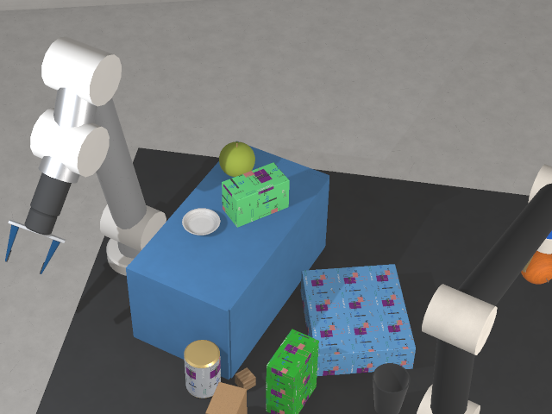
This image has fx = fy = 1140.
Range to the spot at (x=310, y=247)?
1. 1.43 m
2. 2.61 m

2

What distance is the spot at (x=492, y=330) from the camera at?
1. 10.11 m
2. 5.06 m
3. 1.27 m
4. 2.54 m

4

What depth would a depth sensor at the camera report for the cube at (x=245, y=379)?
1. 1.57 m
2. 2.39 m
3. 1.04 m

2

